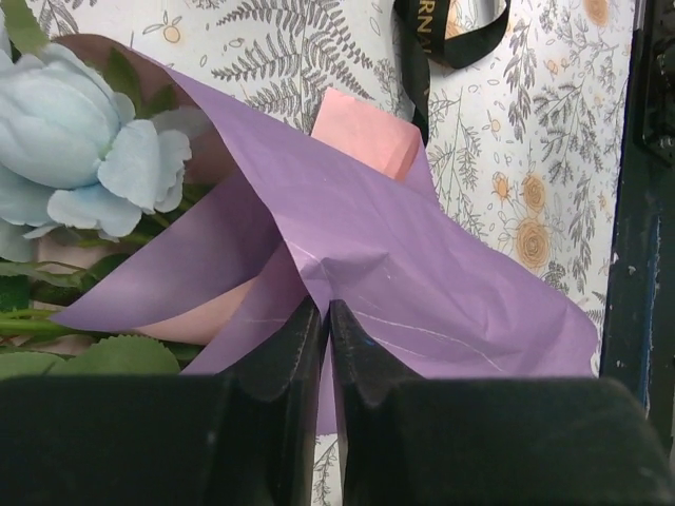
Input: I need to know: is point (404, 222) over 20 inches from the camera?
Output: No
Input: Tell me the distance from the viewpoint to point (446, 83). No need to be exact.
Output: 12 inches
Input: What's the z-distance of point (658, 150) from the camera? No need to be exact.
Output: 17 inches
